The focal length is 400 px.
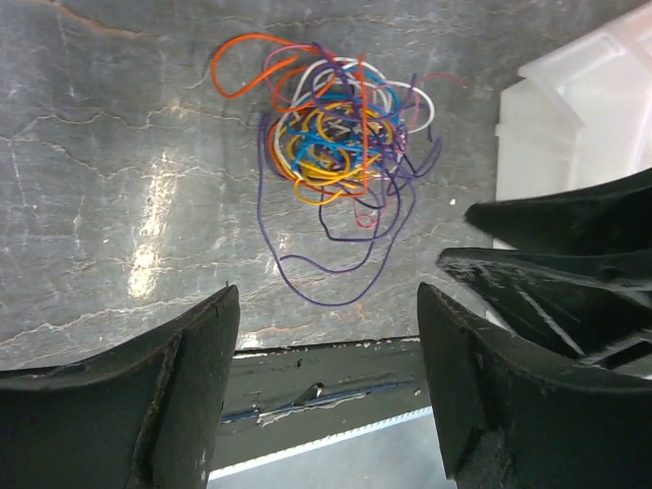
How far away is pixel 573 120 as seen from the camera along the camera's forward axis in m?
0.300

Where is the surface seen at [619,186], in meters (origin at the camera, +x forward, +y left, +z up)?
(0.192, -0.139, 0.028)

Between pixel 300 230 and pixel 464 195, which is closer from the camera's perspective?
pixel 300 230

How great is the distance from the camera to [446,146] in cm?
33.7

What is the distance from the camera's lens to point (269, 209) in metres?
0.262

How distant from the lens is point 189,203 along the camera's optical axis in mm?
229

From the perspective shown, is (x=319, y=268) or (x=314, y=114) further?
(x=319, y=268)

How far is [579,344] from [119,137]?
0.239m

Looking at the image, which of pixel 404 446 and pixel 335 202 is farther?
pixel 404 446

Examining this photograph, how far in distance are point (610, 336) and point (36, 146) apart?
0.267 meters

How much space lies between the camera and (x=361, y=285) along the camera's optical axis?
0.348 meters

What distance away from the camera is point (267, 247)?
27.4cm

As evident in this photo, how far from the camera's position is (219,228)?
0.247m

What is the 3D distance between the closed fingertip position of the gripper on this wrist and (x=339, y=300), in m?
0.193

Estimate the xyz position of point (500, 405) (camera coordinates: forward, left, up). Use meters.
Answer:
(0.077, -0.033, -0.031)

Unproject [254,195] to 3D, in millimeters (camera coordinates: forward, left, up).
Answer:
(251, 49, 32)

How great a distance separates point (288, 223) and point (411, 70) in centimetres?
13.9

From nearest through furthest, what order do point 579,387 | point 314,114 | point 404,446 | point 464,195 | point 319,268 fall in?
point 579,387, point 314,114, point 319,268, point 464,195, point 404,446

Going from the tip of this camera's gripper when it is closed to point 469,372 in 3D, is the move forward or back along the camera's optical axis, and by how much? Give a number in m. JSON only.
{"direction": "back", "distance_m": 0.055}

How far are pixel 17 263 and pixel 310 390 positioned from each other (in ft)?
0.824

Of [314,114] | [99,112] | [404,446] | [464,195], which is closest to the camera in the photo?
[99,112]

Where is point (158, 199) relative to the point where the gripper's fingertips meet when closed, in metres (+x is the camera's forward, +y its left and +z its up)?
(0.069, 0.093, 0.045)

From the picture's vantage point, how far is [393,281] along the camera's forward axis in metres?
0.374

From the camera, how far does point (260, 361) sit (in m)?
0.314

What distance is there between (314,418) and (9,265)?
284 millimetres

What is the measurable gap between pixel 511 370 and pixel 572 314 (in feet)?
0.428

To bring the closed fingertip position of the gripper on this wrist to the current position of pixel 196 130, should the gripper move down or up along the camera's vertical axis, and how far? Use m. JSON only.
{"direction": "up", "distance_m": 0.081}
